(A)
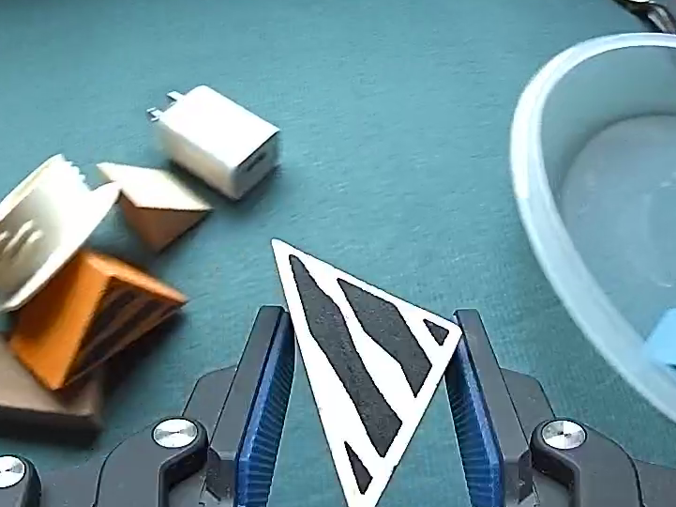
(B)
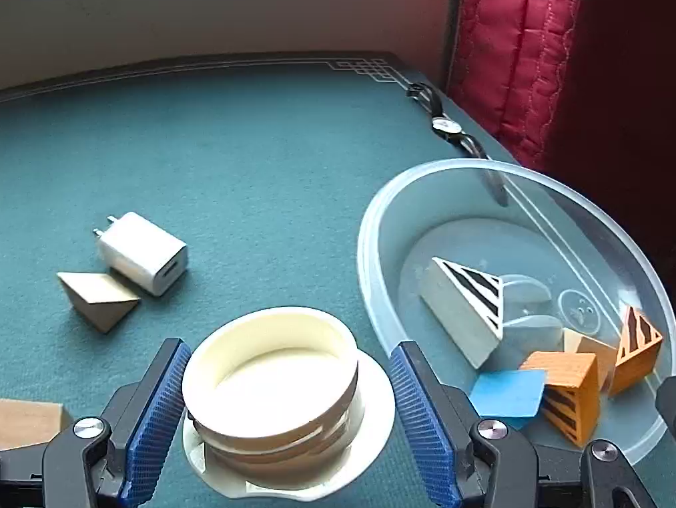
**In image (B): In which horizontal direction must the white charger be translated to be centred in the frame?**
right

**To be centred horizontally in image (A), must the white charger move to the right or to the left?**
right

